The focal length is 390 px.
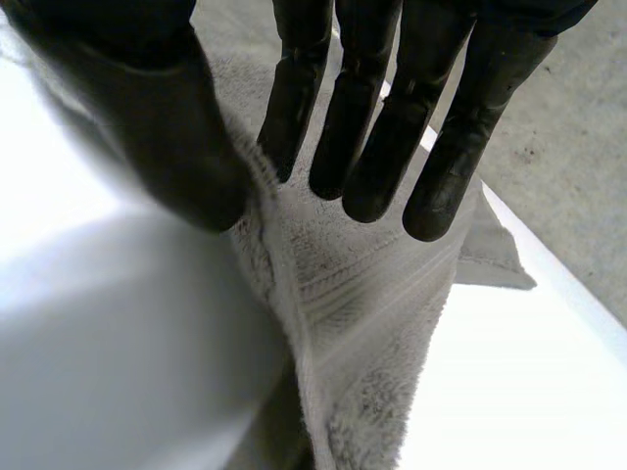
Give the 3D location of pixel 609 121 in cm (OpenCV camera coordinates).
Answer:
(39.7, -14.6, 50.6)

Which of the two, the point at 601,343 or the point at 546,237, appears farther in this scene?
the point at 546,237

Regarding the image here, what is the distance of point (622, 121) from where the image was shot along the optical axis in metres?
0.50

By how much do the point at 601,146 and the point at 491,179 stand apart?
0.14 metres

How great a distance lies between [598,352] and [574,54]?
38.9cm

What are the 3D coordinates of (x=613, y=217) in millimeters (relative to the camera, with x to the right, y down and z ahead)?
(414, -19, 521)

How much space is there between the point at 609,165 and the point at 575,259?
137mm

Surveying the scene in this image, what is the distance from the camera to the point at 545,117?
547mm

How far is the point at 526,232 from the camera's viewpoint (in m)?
0.55

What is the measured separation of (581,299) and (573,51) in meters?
0.33

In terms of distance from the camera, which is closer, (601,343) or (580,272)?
(601,343)

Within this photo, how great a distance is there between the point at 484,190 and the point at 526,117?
122 mm

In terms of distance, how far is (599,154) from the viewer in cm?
51.9

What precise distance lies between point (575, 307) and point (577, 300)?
0.04 meters

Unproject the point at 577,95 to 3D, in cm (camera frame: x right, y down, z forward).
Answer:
(36.5, -18.6, 52.2)

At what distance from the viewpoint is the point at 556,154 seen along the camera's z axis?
546mm

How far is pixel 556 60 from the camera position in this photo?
0.53 metres

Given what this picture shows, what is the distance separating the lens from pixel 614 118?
0.50 m

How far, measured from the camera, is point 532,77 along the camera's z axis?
54.7cm

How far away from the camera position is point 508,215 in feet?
1.83
